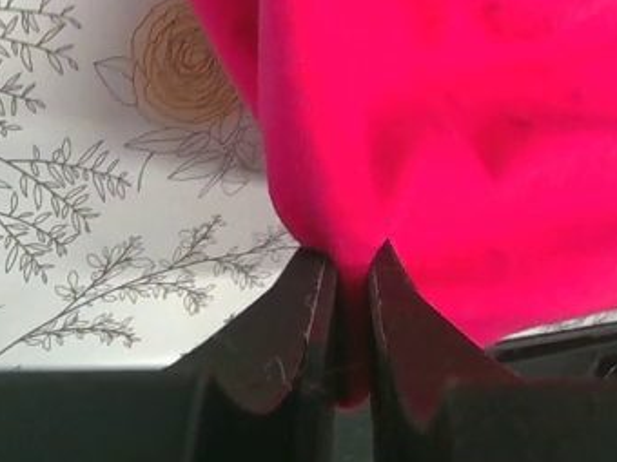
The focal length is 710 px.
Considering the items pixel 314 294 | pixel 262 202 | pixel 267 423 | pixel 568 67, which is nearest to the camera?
pixel 267 423

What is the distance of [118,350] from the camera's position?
228 millimetres

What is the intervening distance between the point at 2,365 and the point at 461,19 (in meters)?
0.172

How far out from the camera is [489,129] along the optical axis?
0.760 feet

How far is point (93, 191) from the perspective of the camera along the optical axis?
19.8cm

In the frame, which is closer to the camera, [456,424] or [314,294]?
[456,424]

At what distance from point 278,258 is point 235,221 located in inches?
0.98

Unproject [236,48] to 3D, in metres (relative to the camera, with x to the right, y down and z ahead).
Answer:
(-0.018, -0.046, 0.177)

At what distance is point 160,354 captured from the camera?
0.237 metres

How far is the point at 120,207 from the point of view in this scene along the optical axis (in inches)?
8.07

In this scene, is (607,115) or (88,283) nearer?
(88,283)

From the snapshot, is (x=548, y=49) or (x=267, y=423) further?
(x=548, y=49)

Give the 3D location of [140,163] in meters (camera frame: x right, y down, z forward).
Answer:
(-0.047, -0.019, 0.201)

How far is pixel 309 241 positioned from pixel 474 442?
0.312 feet

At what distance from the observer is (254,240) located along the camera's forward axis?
0.237 meters

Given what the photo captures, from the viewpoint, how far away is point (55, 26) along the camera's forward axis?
0.564ft

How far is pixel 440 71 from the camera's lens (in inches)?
8.96

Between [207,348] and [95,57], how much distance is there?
0.377 feet

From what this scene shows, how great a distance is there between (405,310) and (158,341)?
0.148 m

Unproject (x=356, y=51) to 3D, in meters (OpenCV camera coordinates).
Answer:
(0.014, -0.053, 0.206)

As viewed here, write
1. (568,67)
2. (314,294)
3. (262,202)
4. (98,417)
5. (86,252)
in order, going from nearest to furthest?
1. (98,417)
2. (314,294)
3. (86,252)
4. (262,202)
5. (568,67)

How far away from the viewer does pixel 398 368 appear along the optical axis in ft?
0.269

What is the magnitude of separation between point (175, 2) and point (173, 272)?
8.3 cm
